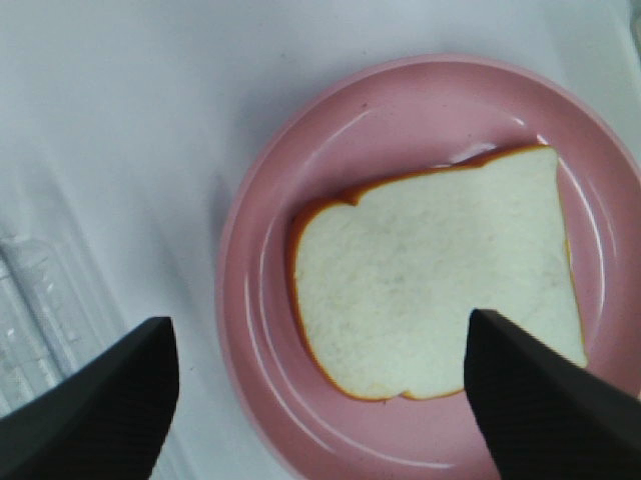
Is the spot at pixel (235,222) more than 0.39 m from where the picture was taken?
no

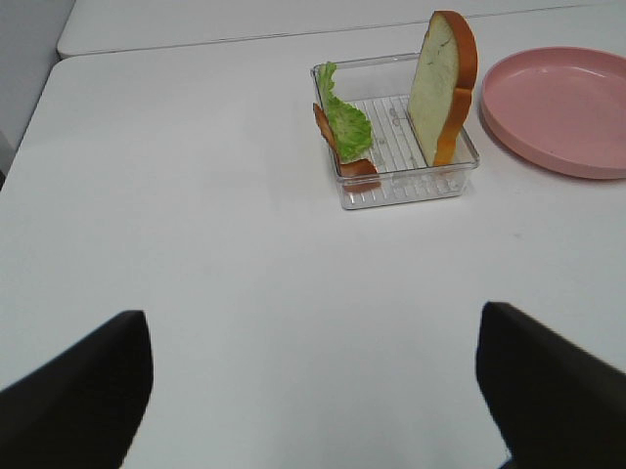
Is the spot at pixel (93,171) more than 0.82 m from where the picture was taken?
no

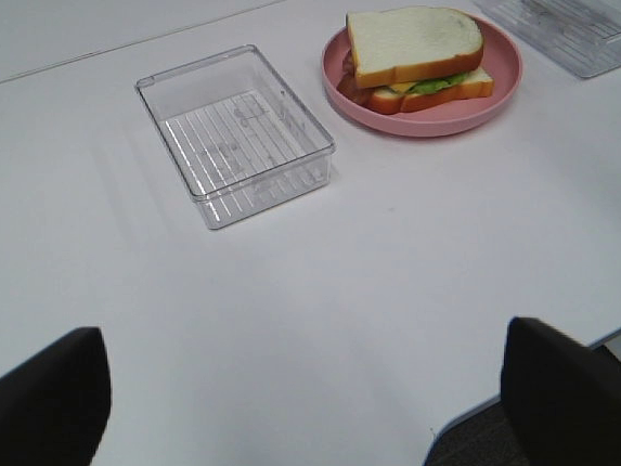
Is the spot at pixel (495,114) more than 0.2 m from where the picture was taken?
yes

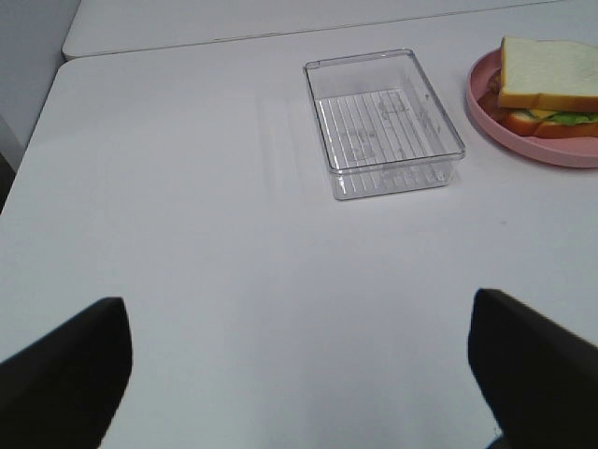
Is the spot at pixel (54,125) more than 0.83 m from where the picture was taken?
no

